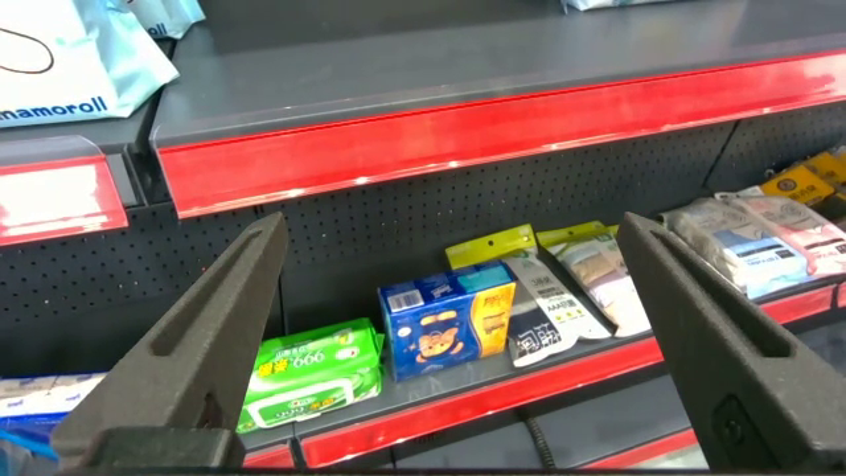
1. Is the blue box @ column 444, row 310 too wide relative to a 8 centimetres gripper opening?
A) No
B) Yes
B)
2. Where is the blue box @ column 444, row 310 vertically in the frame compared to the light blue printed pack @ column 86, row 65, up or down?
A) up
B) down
B)
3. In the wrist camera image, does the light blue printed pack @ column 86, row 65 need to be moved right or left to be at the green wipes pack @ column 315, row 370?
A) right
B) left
A)
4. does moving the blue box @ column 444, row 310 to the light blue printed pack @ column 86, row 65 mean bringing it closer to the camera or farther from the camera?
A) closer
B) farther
A)
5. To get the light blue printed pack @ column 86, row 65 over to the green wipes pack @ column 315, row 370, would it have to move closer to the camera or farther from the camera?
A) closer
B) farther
B)
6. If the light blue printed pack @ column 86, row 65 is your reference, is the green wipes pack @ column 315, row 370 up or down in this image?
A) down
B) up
A)
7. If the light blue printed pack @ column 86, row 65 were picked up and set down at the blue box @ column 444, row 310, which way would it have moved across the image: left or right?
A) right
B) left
A)
